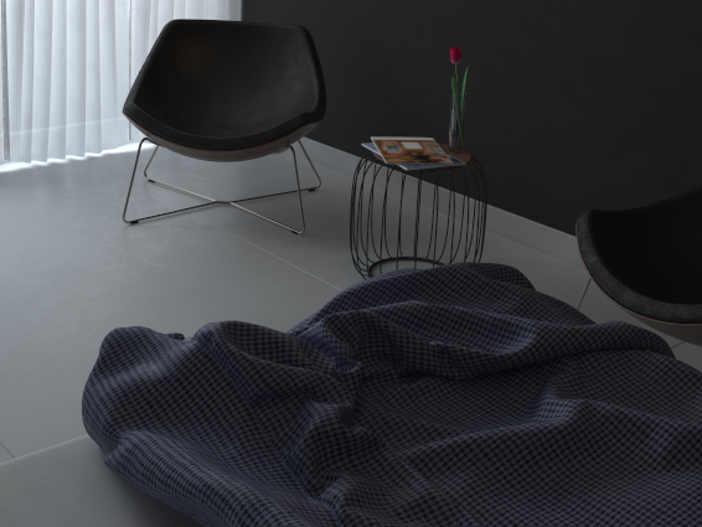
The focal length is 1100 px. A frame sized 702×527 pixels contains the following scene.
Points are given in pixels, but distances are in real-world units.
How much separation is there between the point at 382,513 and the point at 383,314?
490 mm

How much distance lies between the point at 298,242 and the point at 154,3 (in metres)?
1.54

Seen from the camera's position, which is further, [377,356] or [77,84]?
[77,84]

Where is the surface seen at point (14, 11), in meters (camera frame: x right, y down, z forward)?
(-1.42, -1.05, 4.44)

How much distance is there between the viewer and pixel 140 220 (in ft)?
13.6

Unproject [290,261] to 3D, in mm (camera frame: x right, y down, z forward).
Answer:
(-211, -9, 3879)

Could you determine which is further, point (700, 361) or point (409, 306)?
point (700, 361)

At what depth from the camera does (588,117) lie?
382 centimetres

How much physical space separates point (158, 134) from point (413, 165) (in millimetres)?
1011

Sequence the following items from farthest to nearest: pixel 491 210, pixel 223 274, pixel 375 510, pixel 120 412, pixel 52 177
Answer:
1. pixel 52 177
2. pixel 491 210
3. pixel 223 274
4. pixel 120 412
5. pixel 375 510

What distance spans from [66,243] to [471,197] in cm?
156

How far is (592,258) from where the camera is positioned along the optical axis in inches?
117

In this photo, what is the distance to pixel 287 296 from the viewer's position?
11.8ft

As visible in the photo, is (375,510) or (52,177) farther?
(52,177)

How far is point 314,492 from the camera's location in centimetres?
163

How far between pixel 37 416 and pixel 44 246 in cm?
118

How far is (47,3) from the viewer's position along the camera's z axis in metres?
4.50

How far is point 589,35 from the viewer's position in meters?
3.73

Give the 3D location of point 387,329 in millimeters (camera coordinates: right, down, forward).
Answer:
(61, 109, 1916)

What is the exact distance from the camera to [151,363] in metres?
1.83

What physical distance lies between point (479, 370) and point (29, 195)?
291 cm

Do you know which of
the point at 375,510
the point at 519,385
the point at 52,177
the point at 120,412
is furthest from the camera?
the point at 52,177

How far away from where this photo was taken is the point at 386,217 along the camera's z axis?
4.36 meters
